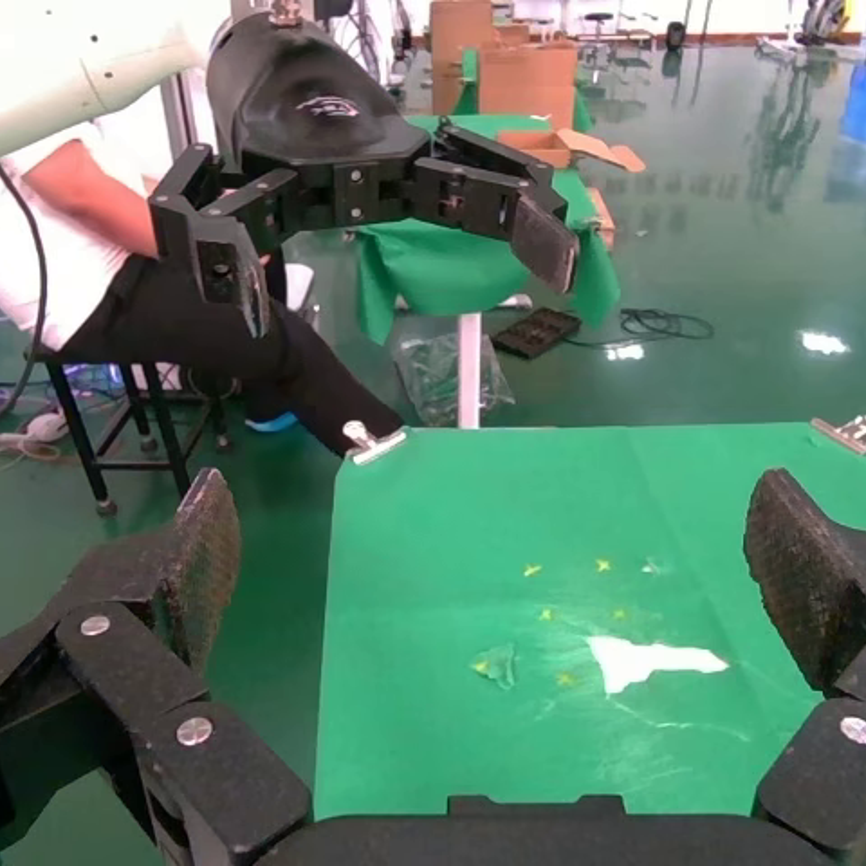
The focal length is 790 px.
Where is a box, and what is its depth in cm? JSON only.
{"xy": [525, 71], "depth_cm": 355.0}
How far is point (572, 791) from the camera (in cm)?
53.4
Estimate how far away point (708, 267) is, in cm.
304.1
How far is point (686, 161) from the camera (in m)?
4.19
